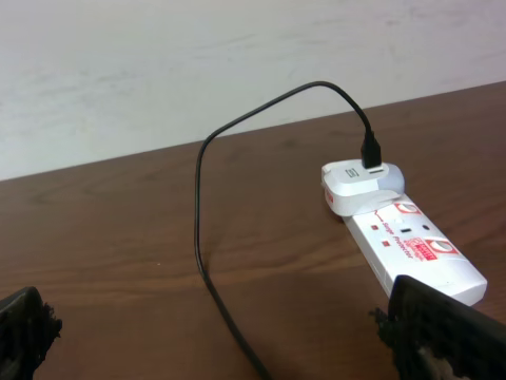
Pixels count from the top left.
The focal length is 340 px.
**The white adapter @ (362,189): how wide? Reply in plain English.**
About 7 centimetres.

